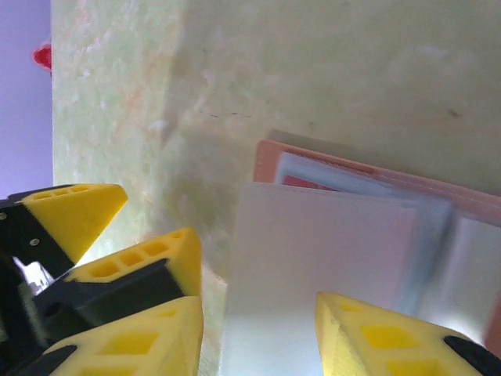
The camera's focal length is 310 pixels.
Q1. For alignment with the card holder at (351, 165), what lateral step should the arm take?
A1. right by 3.8 cm

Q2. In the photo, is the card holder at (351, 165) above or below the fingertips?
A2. above

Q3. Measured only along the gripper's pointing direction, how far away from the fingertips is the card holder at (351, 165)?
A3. approx. 4.5 cm

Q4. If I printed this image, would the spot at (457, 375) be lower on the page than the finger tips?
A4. yes

